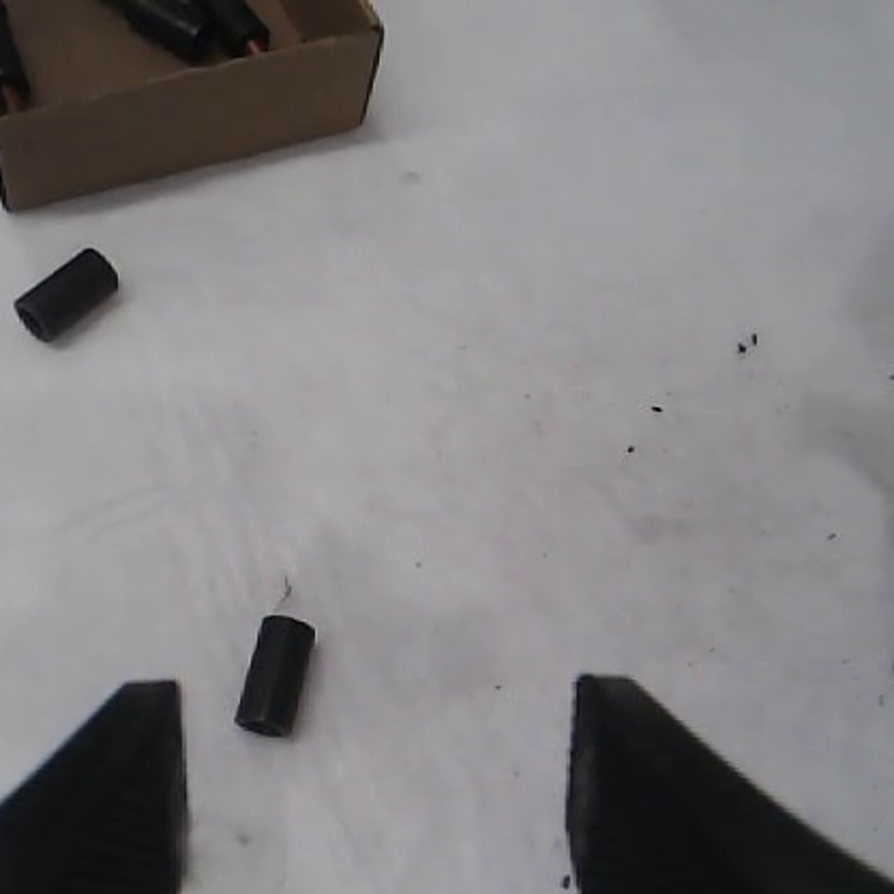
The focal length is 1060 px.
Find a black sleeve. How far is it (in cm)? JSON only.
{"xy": [277, 674], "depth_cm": 31.7}
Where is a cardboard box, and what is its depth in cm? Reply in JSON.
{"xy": [181, 106], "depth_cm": 38.0}
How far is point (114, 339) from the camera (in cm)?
37.5
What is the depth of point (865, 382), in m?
0.424
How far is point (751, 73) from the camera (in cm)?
49.2
